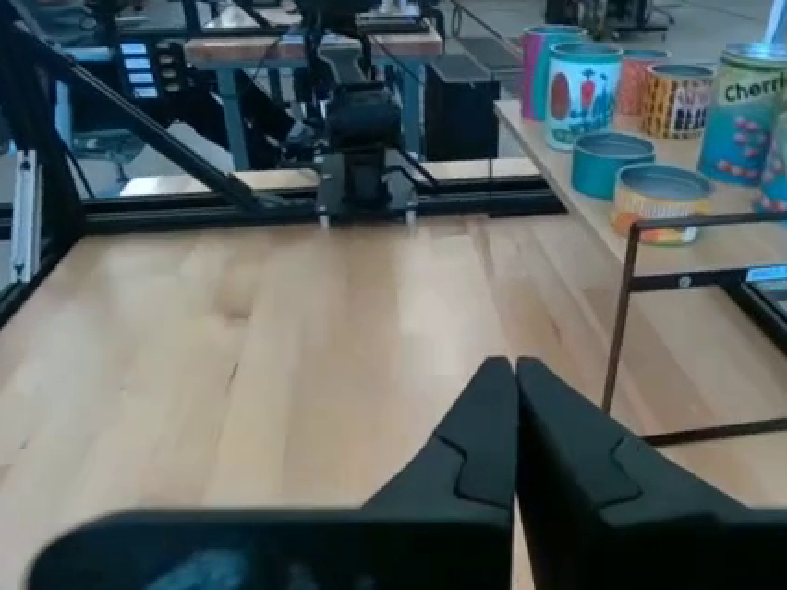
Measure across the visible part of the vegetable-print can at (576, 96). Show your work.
Actual span ~ 6.0 cm
Endpoints: (547, 93), (615, 100)
Apparent span = sqrt((615 - 547)**2 + (100 - 93)**2) = 68 px
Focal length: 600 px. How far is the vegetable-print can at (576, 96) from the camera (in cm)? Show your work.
Depth = focal length * actual span / apparent span = 600 * 6.0 / 68 = 52.9 cm
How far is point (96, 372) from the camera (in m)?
0.505
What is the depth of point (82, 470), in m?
0.414
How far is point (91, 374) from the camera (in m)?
0.502
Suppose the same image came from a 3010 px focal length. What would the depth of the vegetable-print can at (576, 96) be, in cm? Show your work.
Depth = focal length * actual span / apparent span = 3010 * 6.0 / 68 = 265.6 cm
